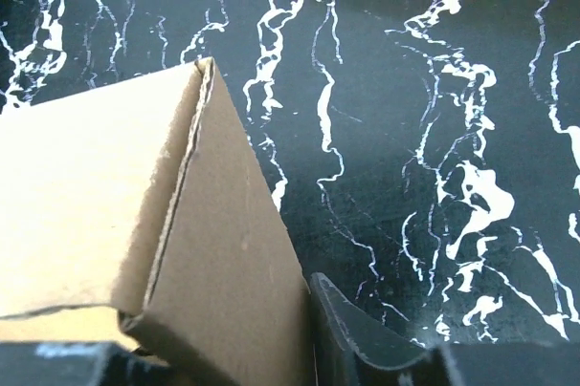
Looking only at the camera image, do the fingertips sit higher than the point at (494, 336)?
yes
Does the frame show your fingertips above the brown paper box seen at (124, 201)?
no
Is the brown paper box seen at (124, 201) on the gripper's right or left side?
left
